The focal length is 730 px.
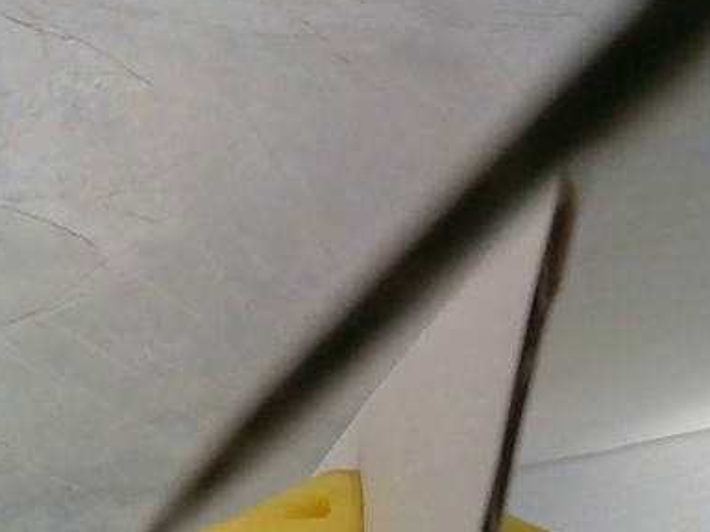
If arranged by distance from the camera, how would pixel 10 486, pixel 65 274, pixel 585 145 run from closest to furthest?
pixel 10 486 < pixel 65 274 < pixel 585 145

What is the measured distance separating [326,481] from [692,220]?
0.187m

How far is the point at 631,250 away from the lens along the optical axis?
22.1 cm

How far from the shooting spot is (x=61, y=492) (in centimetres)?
17.4

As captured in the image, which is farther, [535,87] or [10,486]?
[535,87]

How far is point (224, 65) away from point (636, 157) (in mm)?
137

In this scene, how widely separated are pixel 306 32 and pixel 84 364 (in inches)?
4.91

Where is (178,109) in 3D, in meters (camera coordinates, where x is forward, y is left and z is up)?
(0.217, 0.053, 0.047)

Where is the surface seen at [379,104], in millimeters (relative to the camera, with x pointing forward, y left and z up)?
(229, -8, 52)

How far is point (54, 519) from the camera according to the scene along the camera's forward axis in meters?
0.171

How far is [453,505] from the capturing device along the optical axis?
0.074m

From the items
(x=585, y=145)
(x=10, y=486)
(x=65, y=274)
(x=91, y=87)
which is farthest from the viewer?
(x=585, y=145)

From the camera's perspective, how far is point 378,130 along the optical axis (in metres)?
0.226

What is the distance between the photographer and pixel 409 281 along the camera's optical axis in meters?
0.208

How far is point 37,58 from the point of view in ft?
0.708

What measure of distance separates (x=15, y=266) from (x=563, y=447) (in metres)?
0.153

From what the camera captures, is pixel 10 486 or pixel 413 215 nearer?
pixel 10 486

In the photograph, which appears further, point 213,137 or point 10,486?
point 213,137

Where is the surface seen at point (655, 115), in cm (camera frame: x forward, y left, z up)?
(24.6, -10.3, 5.2)

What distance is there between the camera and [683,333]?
0.212m

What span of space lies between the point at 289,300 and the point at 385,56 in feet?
0.298

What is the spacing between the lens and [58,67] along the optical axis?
0.216 m

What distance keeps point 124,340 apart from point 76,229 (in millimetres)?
35
